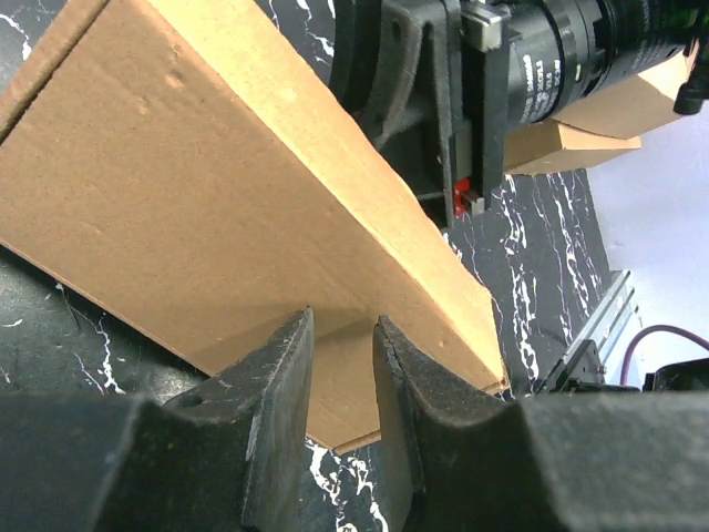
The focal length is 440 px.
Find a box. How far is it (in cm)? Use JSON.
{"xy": [191, 182], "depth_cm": 12.0}
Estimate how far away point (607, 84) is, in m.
0.198
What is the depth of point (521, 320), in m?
0.402
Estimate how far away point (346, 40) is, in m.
0.178
